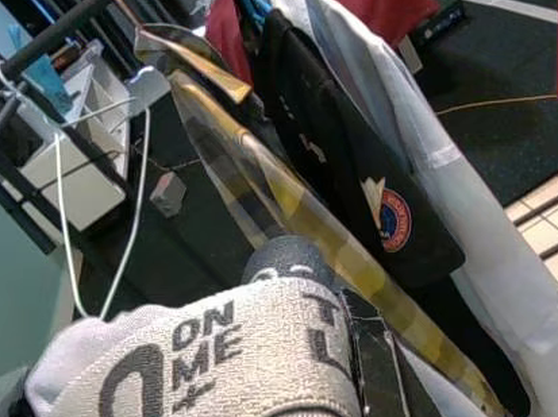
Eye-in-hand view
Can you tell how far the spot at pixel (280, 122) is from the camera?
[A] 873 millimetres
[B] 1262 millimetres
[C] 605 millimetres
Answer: [C] 605 millimetres
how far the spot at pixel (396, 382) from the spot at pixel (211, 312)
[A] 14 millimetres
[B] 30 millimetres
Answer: [B] 30 millimetres
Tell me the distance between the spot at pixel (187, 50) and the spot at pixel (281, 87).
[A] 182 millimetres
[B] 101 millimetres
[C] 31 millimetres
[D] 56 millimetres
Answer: [B] 101 millimetres
